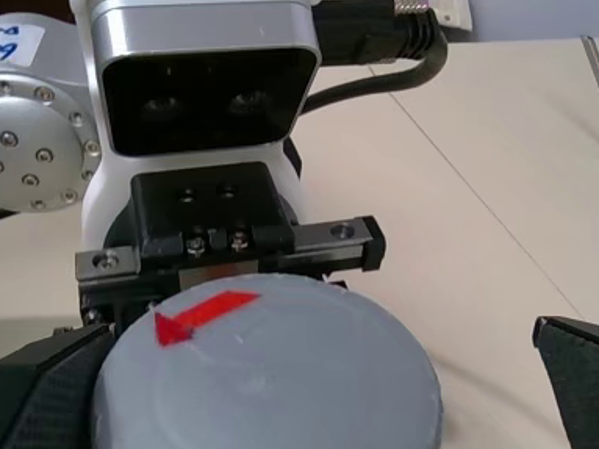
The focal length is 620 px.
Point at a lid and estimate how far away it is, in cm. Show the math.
Location: (268, 427)
Edges: (94, 431), (440, 431)
Size in pixels = 440 - 94 = 346 px
Physical size ≈ 4.6 cm
Depth = focal length × physical size / size in pixels = 620 × 4.6 / 346 = 8.2 cm
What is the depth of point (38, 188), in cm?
22.5
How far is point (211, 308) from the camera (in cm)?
9.6
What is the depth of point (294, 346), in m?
0.09
